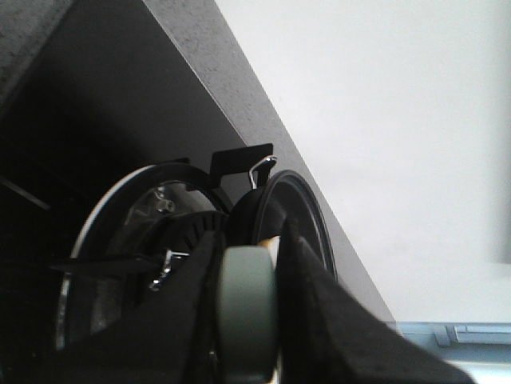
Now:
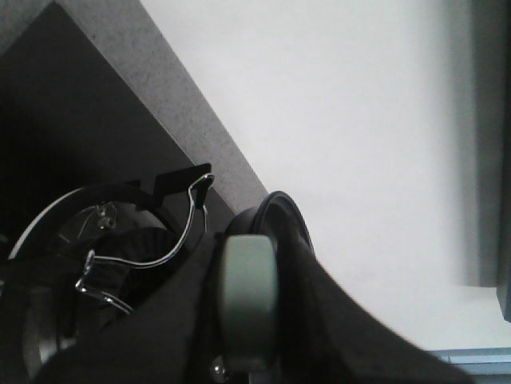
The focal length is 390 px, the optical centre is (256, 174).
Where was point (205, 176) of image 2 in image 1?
[267, 158]
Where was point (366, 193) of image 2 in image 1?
[411, 169]
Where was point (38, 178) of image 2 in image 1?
[99, 158]
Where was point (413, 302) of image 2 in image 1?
[442, 277]
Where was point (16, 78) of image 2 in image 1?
[74, 47]
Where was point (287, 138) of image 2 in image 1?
[334, 110]
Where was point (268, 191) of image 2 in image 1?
[306, 164]
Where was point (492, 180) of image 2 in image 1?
out of view
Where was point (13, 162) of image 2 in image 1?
[75, 142]
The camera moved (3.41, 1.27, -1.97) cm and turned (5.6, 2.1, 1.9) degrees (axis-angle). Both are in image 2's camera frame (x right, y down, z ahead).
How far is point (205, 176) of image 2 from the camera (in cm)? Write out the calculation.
In image 1: (267, 158)
Lens distortion: small
With the camera's turn undone = (267, 158) rotated by (-5.6, -2.1, -1.9) degrees = (253, 196)
Disparity in x = 253 - 205 = 48 px
Pixels from centre = 253 - 256 = -3 px
Depth = (focal length × move right - pixels from centre × move ahead) / disparity = (390 × 3.41 - (-3) × (-1.97)) / 48 = (1329.9 - 5.91) / 48 = 1323.99 / 48 = 27.6 cm
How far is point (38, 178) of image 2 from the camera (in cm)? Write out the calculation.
In image 1: (99, 158)
Lens distortion: small
With the camera's turn undone = (99, 158) rotated by (-5.6, -2.1, -1.9) degrees = (82, 202)
Disparity in x = 82 - 38 = 44 px
Pixels from centre = 82 - 256 = -174 px
Depth = (focal length × move right - pixels from centre × move ahead) / disparity = (390 × 3.41 - (-174) × (-1.97)) / 44 = (1329.9 - 342.78) / 44 = 987.12 / 44 = 22.4 cm
